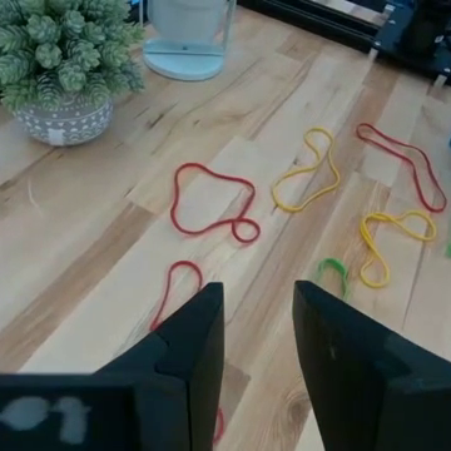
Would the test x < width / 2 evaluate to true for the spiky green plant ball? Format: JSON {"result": "yes"}
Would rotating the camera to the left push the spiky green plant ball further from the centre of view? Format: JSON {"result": "no"}
